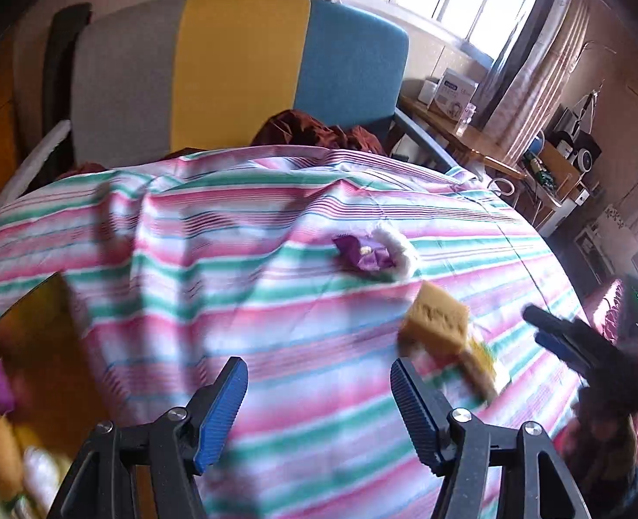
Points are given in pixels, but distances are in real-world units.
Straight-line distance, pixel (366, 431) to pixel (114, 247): 31.9 centimetres.
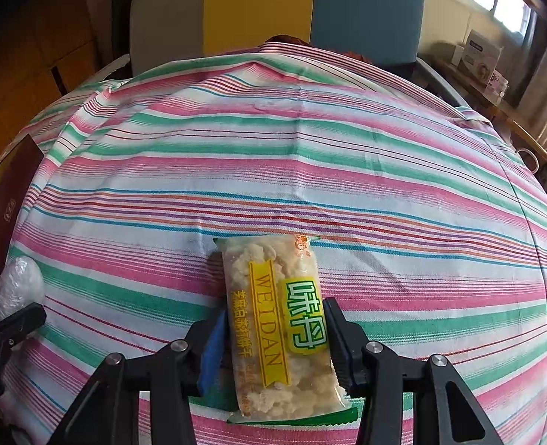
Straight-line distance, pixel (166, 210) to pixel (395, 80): 38.6 centimetres.
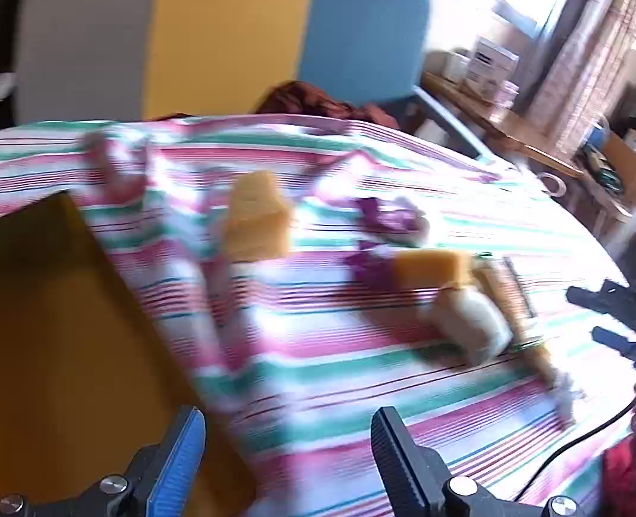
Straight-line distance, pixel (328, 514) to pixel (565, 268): 56.6 centimetres.
